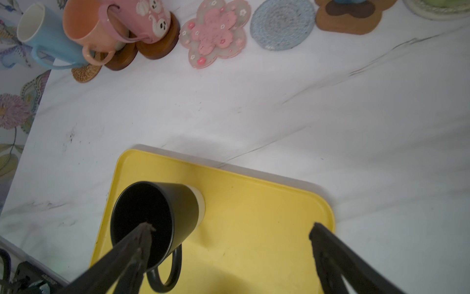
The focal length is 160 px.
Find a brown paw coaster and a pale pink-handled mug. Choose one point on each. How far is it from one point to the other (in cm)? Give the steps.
Brown paw coaster: pixel (341, 15), depth ≈ 26.0 cm
Pale pink-handled mug: pixel (144, 15), depth ≈ 29.8 cm
Offset across the image ≈ 33.4 cm
Depth offset = 29.8 − 26.0 = 3.8 cm
Straight-line distance = √(offset across the image² + depth offset²) = √(33.4² + 3.8²) = 33.6 cm
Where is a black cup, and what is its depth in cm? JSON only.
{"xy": [150, 200], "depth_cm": 23.1}
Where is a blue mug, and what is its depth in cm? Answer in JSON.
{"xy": [40, 31], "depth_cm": 31.8}
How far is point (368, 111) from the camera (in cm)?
23.1
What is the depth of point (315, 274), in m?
0.213
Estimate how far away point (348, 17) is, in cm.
25.7
